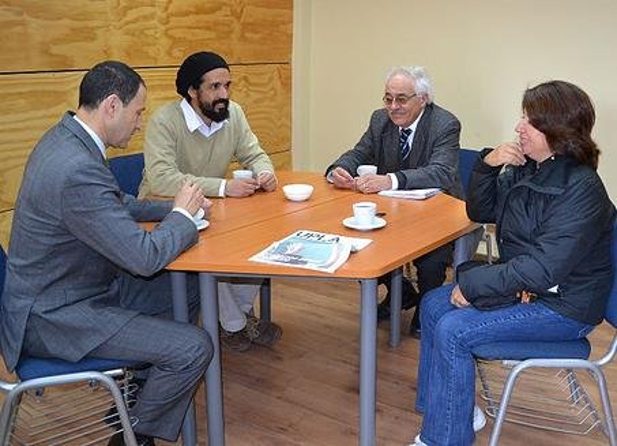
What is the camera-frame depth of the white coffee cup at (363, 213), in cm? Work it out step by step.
Opposite edges: (364, 201), (364, 226)
Actual span across the view ≈ 8.2 cm
Apparent span = 226 - 201 = 25 px
Focal length ≈ 660 px
Depth = focal length * actual span / apparent span = 660 * 8.2 / 25 = 216.5 cm
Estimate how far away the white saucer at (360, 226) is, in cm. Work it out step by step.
Opposite edges: (342, 223), (386, 224)
Actual span across the view ≈ 14.9 cm
Apparent span = sqrt((386 - 342)^2 + (224 - 223)^2) = 44 px
Depth = focal length * actual span / apparent span = 660 * 14.9 / 44 = 223.5 cm
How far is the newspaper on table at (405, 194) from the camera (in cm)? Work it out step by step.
Opposite edges: (377, 194), (439, 192)
Actual span across the view ≈ 25.1 cm
Apparent span = sqrt((439 - 377)^2 + (194 - 192)^2) = 62 px
Depth = focal length * actual span / apparent span = 660 * 25.1 / 62 = 267.2 cm
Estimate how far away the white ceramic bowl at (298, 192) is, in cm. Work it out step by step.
Opposite edges: (282, 191), (313, 190)
Actual span across the view ≈ 12.1 cm
Apparent span = sqrt((313 - 282)^2 + (191 - 190)^2) = 31 px
Depth = focal length * actual span / apparent span = 660 * 12.1 / 31 = 257.6 cm
